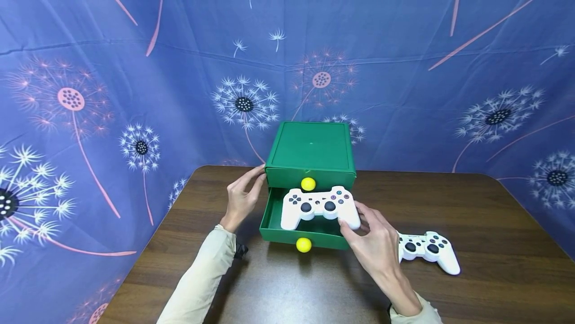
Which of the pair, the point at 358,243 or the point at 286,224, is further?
the point at 286,224

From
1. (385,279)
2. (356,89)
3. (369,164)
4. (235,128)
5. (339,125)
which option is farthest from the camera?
(369,164)

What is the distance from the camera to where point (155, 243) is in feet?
1.793

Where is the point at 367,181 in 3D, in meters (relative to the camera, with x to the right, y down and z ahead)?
(0.286, 0.072, 0.701)

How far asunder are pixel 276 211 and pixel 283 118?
27.7cm

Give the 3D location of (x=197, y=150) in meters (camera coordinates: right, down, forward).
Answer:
(-0.294, -0.044, 0.726)

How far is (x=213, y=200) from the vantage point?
65.1 cm

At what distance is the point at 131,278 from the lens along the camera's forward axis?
1.593 ft

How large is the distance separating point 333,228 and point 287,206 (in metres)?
0.141

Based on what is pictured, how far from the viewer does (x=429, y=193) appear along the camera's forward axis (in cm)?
63.3

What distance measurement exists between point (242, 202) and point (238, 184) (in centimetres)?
4.4

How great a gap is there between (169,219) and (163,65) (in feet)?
1.489

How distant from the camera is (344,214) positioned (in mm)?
399

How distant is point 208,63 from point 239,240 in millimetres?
482

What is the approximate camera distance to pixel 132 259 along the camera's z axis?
0.501 meters

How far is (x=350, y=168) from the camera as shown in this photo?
0.417 metres

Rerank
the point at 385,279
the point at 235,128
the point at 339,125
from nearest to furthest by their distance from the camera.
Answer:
1. the point at 385,279
2. the point at 339,125
3. the point at 235,128

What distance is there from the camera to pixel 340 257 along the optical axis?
0.495 meters

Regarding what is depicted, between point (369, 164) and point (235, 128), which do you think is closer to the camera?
point (235, 128)

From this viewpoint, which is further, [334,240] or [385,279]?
[334,240]

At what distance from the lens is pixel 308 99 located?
20.80 inches

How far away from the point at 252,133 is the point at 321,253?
41.0 centimetres

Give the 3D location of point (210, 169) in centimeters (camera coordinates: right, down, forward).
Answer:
(-26.5, 2.9, 76.7)
